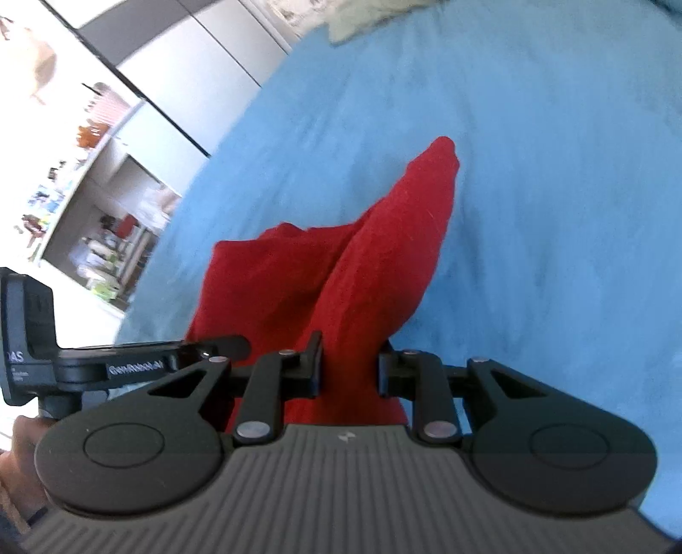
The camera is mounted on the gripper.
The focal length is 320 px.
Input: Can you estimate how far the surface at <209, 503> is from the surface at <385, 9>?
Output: A string stretched from the surface at <385, 9> to the surface at <209, 503> would measure 42.2 inches.
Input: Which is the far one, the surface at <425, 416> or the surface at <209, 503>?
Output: When the surface at <425, 416> and the surface at <209, 503> are compared by camera distance, the farther is the surface at <425, 416>.
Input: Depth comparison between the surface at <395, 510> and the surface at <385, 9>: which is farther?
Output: Between the surface at <395, 510> and the surface at <385, 9>, the one lying at greater depth is the surface at <385, 9>.
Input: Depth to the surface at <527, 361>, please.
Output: From where the picture was taken, the surface at <527, 361> is about 7.3 inches away.
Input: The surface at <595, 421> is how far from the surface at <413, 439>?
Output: The Euclidean distance from the surface at <413, 439> to the surface at <595, 421> measures 1.7 inches.
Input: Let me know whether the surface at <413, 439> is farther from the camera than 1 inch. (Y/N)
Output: Y.
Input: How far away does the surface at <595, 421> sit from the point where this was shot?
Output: The surface at <595, 421> lies at roughly 2.0 inches from the camera.
